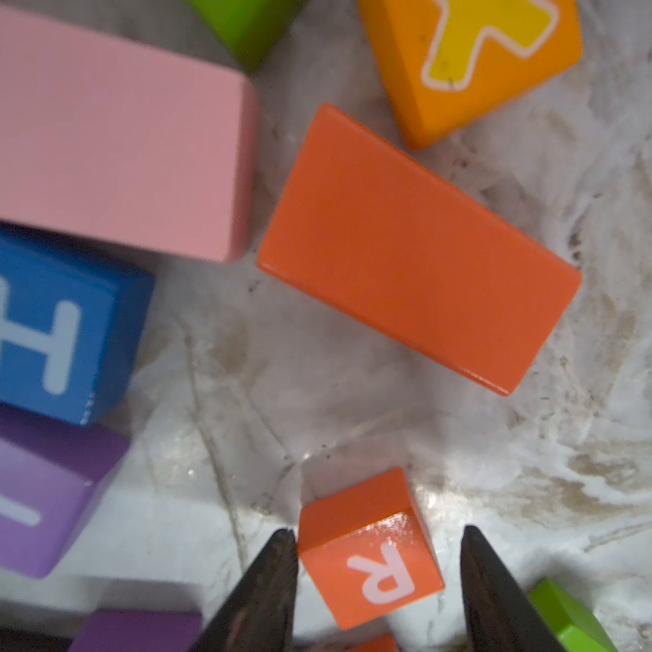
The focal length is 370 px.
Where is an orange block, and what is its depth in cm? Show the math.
Position in the image: (380, 238)
Opposite edges: (287, 181), (544, 343)
Span in the image = √((544 − 287)² + (343 − 181)²) = 304 px
Real span ≈ 5.9 cm
Distance from the camera = focal length × real span ÷ span in the image = 370 × 5.9 ÷ 304 = 7.2 cm
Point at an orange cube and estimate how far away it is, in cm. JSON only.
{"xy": [459, 52], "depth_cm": 5.7}
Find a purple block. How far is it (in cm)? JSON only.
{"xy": [13, 478], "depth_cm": 7.3}
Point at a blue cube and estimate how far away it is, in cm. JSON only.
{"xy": [32, 311], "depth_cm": 6.4}
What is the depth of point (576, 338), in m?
0.096
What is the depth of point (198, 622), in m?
0.106
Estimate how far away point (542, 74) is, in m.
0.059
